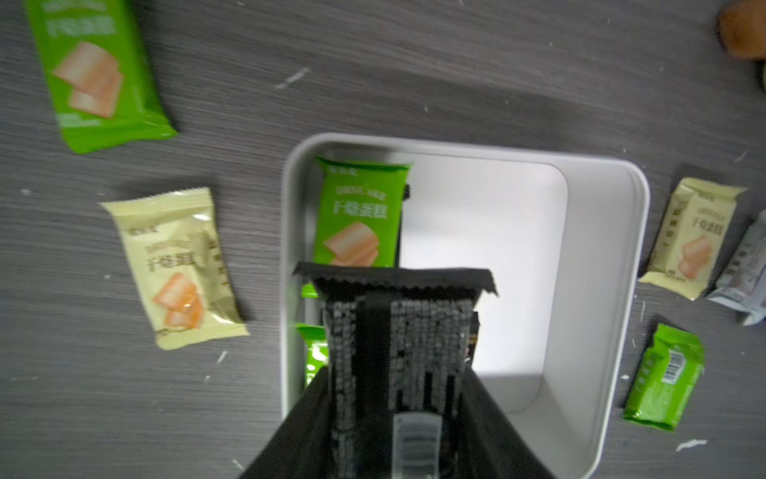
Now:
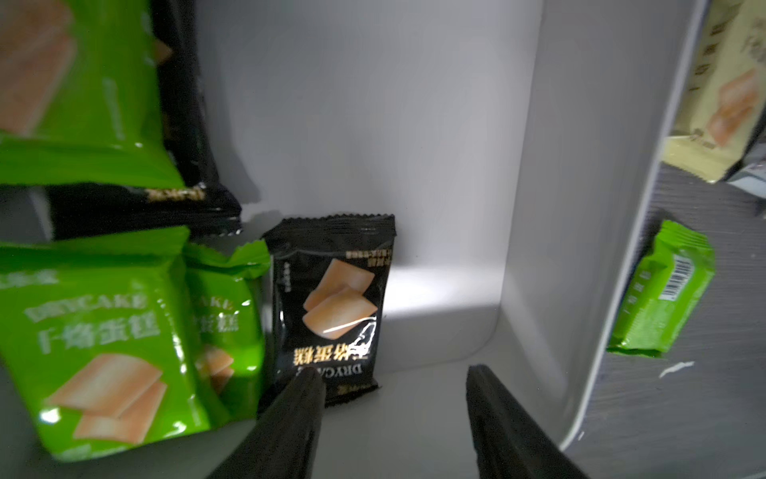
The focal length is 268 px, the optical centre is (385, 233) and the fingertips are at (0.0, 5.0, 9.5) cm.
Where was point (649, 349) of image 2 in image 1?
[659, 422]
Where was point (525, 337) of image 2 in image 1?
[560, 399]
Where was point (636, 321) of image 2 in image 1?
[646, 398]
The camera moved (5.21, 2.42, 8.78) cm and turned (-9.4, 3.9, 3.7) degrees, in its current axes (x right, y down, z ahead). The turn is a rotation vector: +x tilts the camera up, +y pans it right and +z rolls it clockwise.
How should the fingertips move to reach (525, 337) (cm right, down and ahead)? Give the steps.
In image 1: (560, 399)
Lens distortion: small
With the camera's turn undone = (560, 399) rotated by (9.4, -3.9, -3.7) degrees = (531, 329)
Parallax in y = 329 - 337 = -8 px, too small to triangulate
Depth by eye ≈ 12.6 cm
Right of the camera ≈ 6.6 cm
Down from the camera ≈ 4.6 cm
From the fingertips = (right, down, depth) - fingertips = (6.6, 4.6, 12.6) - (0.0, 5.0, 9.5) = (6.6, -0.4, 3.1) cm
Between the fingers? no
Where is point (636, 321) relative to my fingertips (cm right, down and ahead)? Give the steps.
In image 1: (646, 398)
Lens distortion: small
With the camera's turn undone = (646, 398) rotated by (9.4, -3.9, -3.7) degrees = (603, 321)
Parallax in x = 603 - 636 = -33 px
Pixels from centre = 603 - 385 = 218 px
Depth = (focal length × move right - pixels from centre × move ahead) / parallax = (268 × 5.21 - 218 × 8.78) / (-33) = (1396.28 - 1914.04) / (-33) = -517.76 / (-33) = 15.7 cm
Right of the camera ≈ 14.8 cm
Down from the camera ≈ 4.9 cm
From the fingertips = (right, down, depth) - fingertips = (14.8, 4.9, 15.7) - (0.0, 5.0, 9.5) = (14.8, -0.1, 6.2) cm
Between the fingers? no
